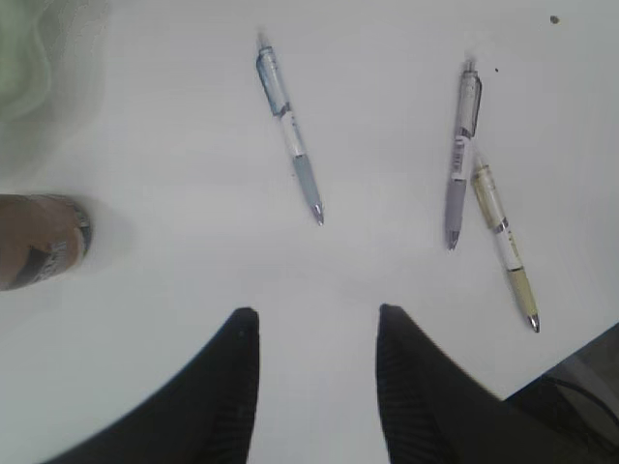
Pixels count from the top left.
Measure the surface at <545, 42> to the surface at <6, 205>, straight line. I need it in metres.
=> About 0.391m, straight-line.
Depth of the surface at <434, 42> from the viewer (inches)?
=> Roughly 14.4in.
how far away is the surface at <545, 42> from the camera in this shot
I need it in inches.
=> The surface at <545, 42> sits about 14.6in away.
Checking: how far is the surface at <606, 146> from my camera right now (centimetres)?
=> 37.8cm from the camera.
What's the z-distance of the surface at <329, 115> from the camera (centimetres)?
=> I'd say 36.2cm.
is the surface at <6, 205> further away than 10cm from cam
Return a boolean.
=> true
